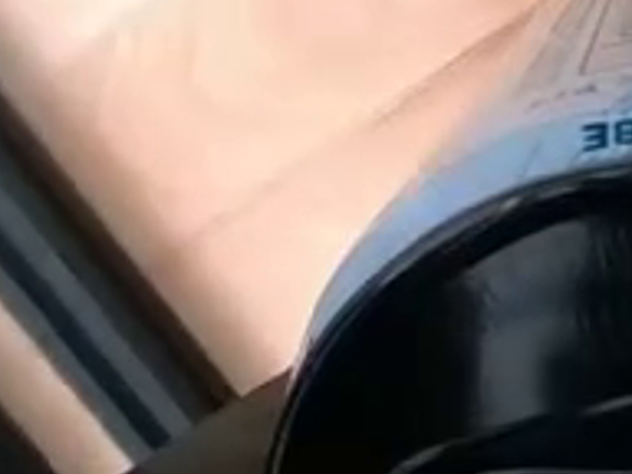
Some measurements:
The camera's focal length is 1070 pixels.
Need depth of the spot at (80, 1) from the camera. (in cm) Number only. 25.1
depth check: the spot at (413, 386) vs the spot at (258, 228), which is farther spot at (258, 228)
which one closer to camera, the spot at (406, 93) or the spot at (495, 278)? spot at (495, 278)
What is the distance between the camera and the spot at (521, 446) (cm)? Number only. 7.0
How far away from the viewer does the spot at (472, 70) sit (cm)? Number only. 22.6
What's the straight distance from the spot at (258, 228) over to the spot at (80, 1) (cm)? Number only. 6.3
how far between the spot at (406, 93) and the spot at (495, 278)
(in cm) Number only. 16.8
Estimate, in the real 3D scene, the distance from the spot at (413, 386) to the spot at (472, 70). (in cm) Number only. 16.3
